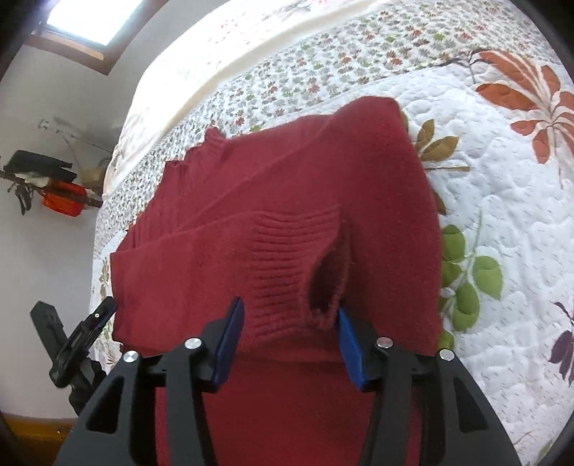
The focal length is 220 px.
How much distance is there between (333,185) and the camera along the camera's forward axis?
137 mm

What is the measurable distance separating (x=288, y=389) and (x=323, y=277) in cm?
8.9

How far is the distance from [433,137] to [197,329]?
0.830 ft

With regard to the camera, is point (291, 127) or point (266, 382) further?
point (291, 127)

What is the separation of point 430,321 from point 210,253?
0.164 meters

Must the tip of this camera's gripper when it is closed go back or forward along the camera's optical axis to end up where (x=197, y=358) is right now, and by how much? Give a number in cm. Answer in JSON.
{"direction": "back", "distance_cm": 6.1}

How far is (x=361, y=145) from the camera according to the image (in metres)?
0.126

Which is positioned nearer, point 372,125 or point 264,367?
point 372,125

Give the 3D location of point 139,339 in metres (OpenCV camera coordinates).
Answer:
(-0.203, 0.130, 0.232)

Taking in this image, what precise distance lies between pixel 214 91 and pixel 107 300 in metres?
0.380

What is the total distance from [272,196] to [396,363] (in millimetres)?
140

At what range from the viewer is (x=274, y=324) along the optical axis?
134 mm

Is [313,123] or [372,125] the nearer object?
[372,125]

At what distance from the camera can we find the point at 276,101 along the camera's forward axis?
217 mm

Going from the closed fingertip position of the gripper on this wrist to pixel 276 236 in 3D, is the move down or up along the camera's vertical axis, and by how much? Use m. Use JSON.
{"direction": "up", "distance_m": 0.042}

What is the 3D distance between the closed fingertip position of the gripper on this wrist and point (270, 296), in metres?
0.015

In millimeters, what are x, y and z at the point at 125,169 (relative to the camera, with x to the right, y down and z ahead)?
(-494, -230, 510)

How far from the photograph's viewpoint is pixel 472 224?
0.103 metres

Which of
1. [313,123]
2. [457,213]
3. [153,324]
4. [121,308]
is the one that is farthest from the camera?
[121,308]

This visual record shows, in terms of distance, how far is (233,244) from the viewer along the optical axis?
15.8 cm

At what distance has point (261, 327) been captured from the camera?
5.40 inches

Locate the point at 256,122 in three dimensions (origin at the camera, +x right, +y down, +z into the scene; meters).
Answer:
(-0.035, -0.140, 0.223)

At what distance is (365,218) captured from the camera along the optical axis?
0.122 m

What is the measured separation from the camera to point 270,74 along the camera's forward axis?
0.239 meters

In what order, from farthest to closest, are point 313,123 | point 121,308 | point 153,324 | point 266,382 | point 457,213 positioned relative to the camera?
point 121,308
point 153,324
point 313,123
point 266,382
point 457,213

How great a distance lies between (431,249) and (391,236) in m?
0.025

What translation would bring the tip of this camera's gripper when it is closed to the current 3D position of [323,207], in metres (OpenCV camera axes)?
(0.022, -0.060, 0.009)
